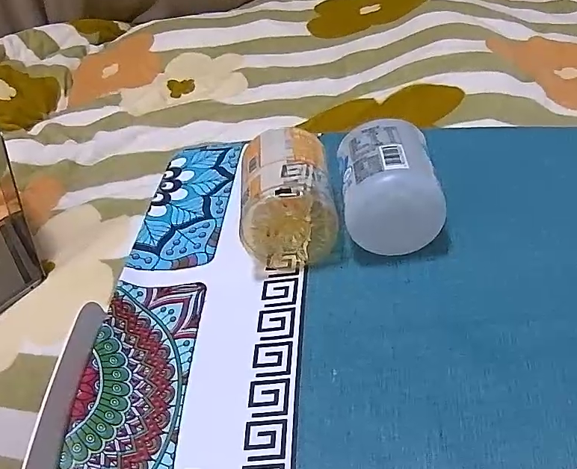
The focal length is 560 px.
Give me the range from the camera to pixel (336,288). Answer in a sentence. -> I'd say 0.326 metres.
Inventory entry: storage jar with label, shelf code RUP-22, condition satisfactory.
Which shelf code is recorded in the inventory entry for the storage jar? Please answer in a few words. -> RUP-22
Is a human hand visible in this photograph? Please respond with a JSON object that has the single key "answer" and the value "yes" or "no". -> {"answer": "no"}
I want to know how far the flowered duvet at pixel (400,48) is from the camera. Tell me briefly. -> Estimated at 0.926 metres.
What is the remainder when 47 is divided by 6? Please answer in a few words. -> The remainder is 5
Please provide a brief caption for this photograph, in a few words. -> Two containers on a decorated surface
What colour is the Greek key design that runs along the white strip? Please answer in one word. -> Black
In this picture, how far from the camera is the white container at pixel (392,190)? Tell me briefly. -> Depth: 0.305 metres.
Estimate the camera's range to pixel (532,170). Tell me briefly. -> 0.378 metres or so.
